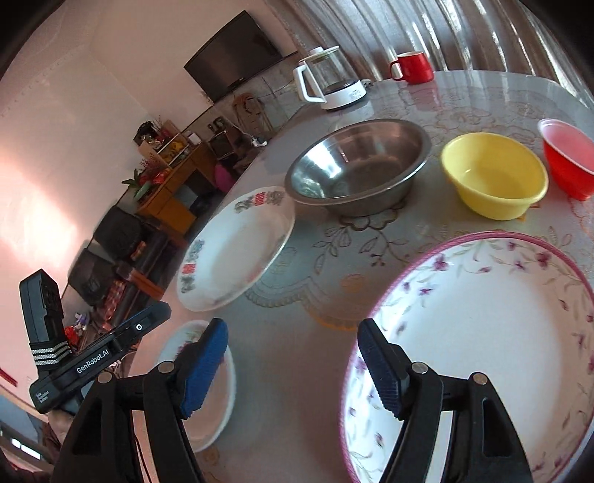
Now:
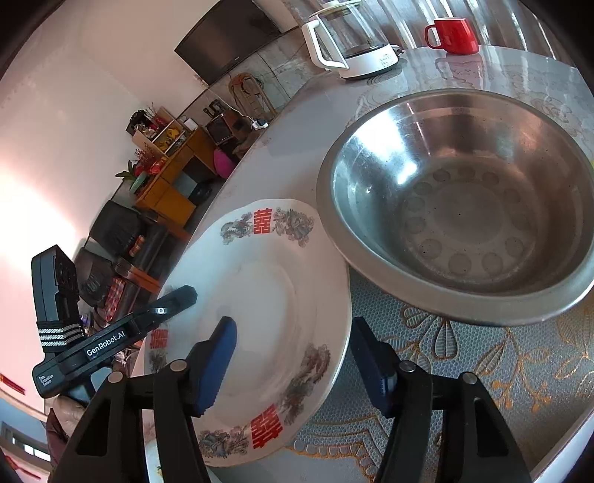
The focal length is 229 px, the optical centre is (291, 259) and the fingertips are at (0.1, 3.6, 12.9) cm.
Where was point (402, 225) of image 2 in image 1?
[331, 196]
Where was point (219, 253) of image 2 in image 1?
[232, 220]
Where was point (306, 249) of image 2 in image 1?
[281, 207]
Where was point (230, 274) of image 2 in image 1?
[238, 231]
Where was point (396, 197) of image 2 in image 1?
[330, 183]
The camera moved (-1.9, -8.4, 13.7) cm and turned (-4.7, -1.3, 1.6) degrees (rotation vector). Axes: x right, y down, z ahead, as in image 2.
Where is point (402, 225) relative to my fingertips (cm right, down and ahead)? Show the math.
Same point in image 1: (331, 196)
Lens distortion: too large to triangulate
Depth by eye ≈ 13.8 cm
Right of the camera ≈ 7.4 cm
Down from the camera ≈ -2.3 cm
From the fingertips = (right, down, depth) - fingertips = (7.4, -2.3, 13.8) - (0.1, 3.6, 12.9) = (7.3, -5.9, 0.9) cm
Between the fingers? no
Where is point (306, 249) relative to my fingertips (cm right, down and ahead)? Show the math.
Same point in image 1: (281, 207)
Lens distortion: small
With the camera's turn undone = (281, 207) rotated by (4.7, 1.3, -1.6) degrees = (284, 187)
Parallax in y = 187 - 249 = -62 px
Pixels from centre = 187 - 259 = -72 px
Depth = (focal length · move down - pixels from centre · move ahead) / parallax = (229 · (-8.4) - (-72) · 13.7) / (-62) = (-1923.6 - (-986.4)) / (-62) = -937.2 / (-62) = 15.1 cm
Right of the camera = (x - centre x) · depth / focal length = (306 - 291) · 15.1 / 229 = 1.0 cm
Down from the camera = (y - centre y) · depth / focal length = (249 - 259) · 15.1 / 229 = -0.7 cm
From the fingertips = (right, down, depth) - fingertips = (1.0, -0.7, 15.1) - (0.1, 3.6, 12.9) = (0.9, -4.3, 2.2) cm
Between the fingers? no
